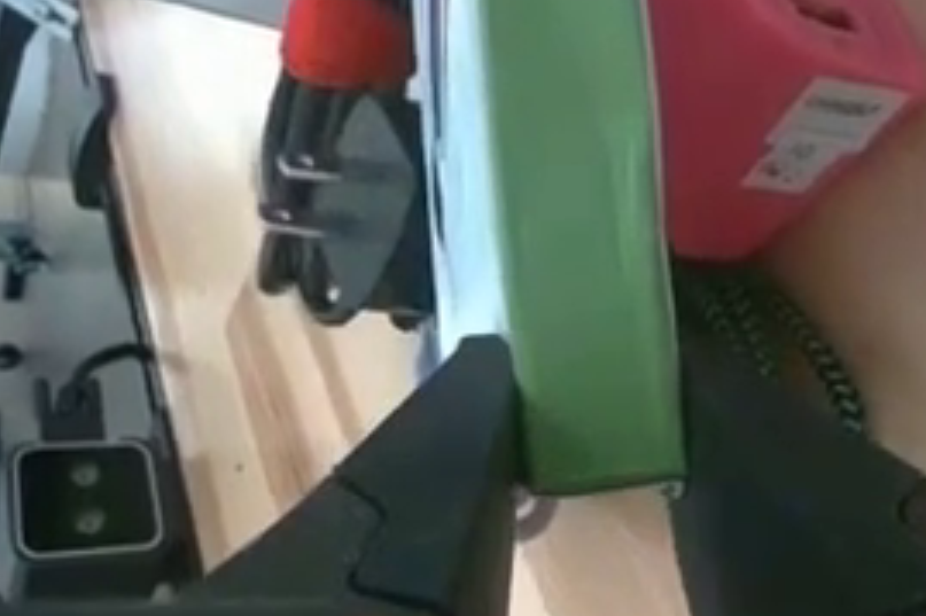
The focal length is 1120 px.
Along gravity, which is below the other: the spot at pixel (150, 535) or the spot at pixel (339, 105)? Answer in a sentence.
It's the spot at pixel (150, 535).
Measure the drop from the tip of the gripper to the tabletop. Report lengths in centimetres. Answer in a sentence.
The drop is 5.9 cm.
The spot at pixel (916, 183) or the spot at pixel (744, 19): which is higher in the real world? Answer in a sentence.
The spot at pixel (744, 19) is higher.
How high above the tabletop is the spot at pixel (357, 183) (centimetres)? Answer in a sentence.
Its height is 4.2 cm.
